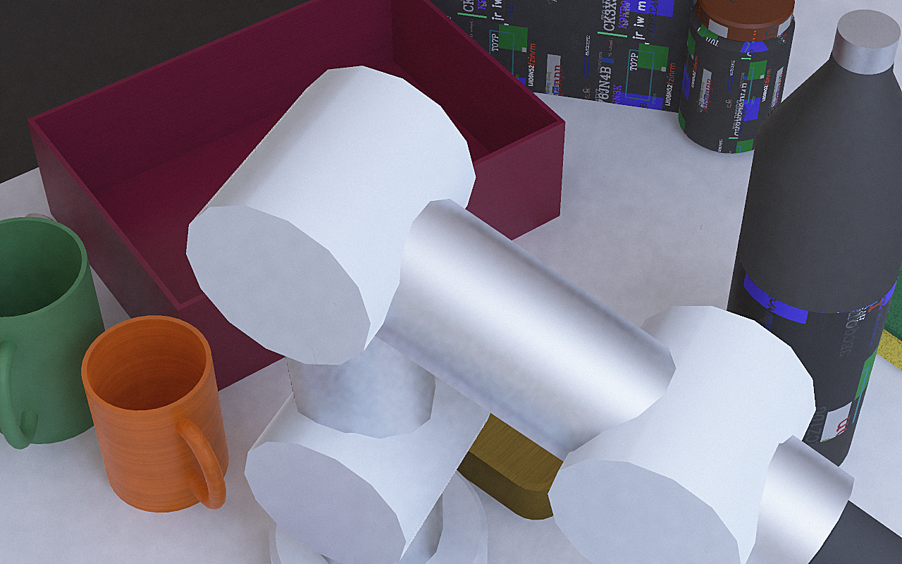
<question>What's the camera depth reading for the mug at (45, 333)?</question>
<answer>95.7 centimetres.</answer>
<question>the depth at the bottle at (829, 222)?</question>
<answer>83.9 centimetres.</answer>
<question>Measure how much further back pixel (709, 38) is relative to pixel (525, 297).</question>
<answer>38.8 centimetres.</answer>
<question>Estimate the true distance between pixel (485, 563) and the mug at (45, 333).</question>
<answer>28.4 centimetres.</answer>
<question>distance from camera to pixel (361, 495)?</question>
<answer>82.1 centimetres.</answer>
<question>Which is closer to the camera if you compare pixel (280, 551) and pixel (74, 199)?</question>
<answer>Pixel (280, 551).</answer>
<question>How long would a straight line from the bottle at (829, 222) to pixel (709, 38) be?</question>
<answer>32.2 centimetres.</answer>
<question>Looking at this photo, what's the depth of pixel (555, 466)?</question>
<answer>100.7 centimetres.</answer>
